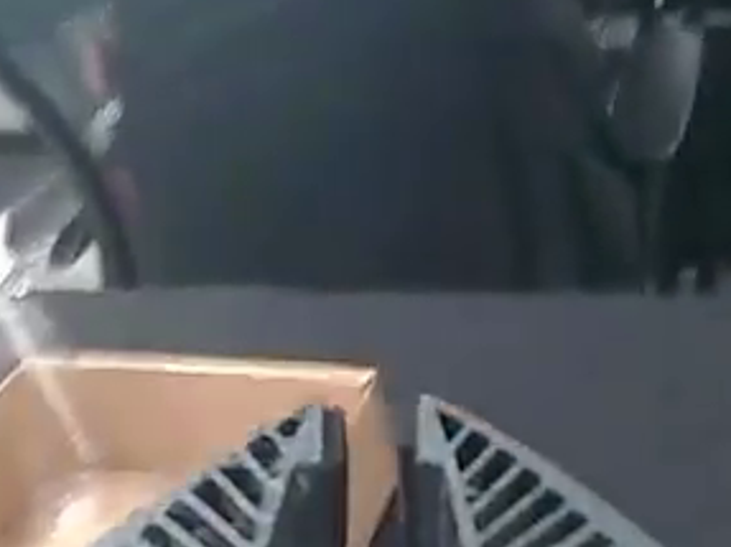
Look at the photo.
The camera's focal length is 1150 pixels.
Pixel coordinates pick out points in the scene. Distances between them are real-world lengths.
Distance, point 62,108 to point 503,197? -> roughly 327 millimetres
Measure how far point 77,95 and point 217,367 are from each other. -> Best guess: 483 millimetres.
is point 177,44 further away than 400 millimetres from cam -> Yes
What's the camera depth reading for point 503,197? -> Around 768 millimetres.
